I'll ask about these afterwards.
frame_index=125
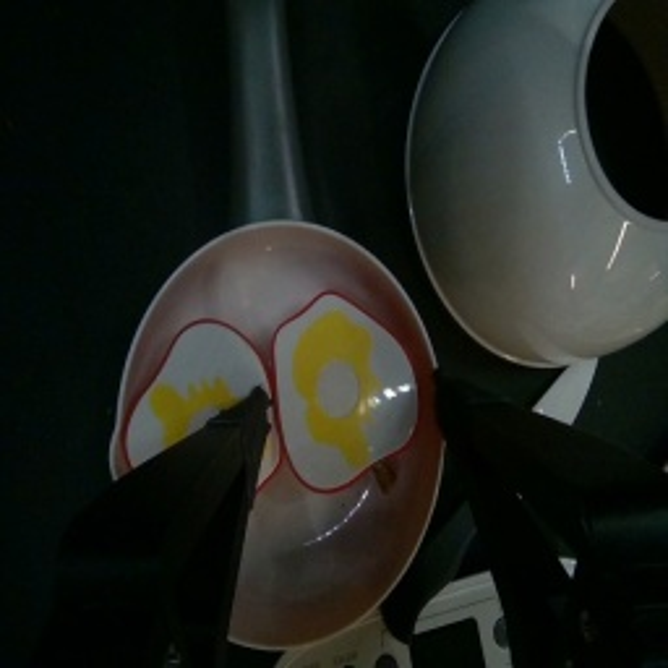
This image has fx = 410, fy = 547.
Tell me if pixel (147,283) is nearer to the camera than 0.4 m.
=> Yes
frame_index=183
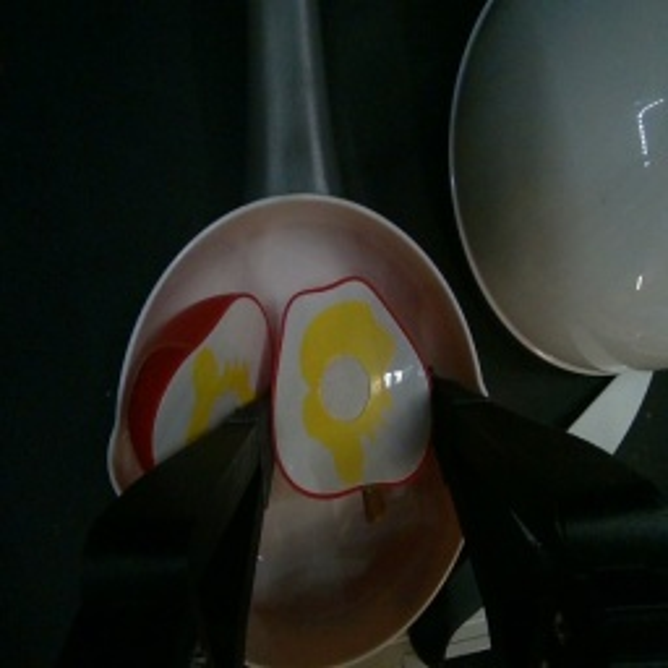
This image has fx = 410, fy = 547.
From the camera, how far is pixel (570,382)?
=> 0.156 m
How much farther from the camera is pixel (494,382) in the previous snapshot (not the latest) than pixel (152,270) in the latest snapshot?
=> 0.023 m
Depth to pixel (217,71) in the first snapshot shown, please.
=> 0.167 m
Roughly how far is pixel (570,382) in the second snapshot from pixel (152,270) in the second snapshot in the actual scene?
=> 0.161 m
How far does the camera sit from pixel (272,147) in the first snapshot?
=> 0.164 m
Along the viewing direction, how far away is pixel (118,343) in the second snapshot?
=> 0.150 m
